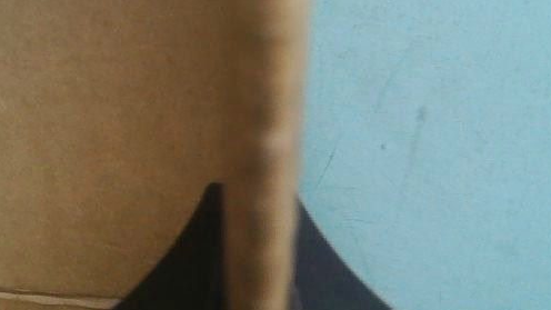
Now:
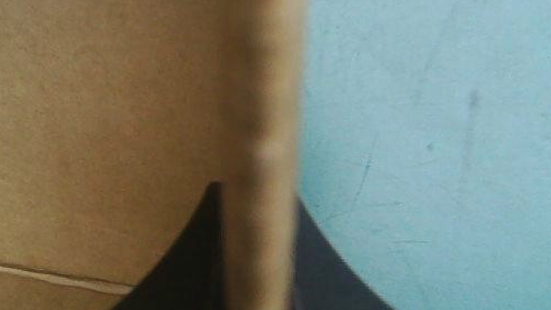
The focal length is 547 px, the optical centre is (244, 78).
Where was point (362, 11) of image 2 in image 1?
[341, 36]
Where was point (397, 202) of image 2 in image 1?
[352, 187]
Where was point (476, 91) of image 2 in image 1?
[424, 107]
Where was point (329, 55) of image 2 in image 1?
[311, 66]
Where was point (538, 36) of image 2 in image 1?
[477, 70]
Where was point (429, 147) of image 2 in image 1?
[382, 146]
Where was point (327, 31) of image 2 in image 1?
[311, 48]
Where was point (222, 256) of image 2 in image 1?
on the gripper
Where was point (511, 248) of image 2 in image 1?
[441, 235]
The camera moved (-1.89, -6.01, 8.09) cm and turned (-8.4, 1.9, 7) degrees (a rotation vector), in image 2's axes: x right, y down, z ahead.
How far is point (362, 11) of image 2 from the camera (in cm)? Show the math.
In image 1: (341, 36)
Lens distortion: small
Corrected for the turn = (341, 36) rotated by (8.4, -1.9, -7) degrees = (314, -56)
Parallax in y = -56 - 11 = -67 px
Pixels from centre = -56 - 78 = -134 px
Depth = (focal length * move down - pixels from centre * move ahead) / parallax = (547 * (-6.01) - (-134) * 8.09) / (-67) = (-3287.47 - (-1084.06)) / (-67) = -2203.41 / (-67) = 32.9 cm
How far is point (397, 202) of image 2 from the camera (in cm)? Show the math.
In image 1: (352, 187)
Lens distortion: small
Corrected for the turn = (352, 187) rotated by (8.4, -1.9, -7) degrees = (339, 93)
Parallax in y = 93 - 202 = -109 px
Pixels from centre = 93 - 78 = 15 px
Depth = (focal length * move down - pixels from centre * move ahead) / parallax = (547 * (-6.01) - 15 * 8.09) / (-109) = (-3287.47 - 121.35) / (-109) = -3408.82 / (-109) = 31.3 cm
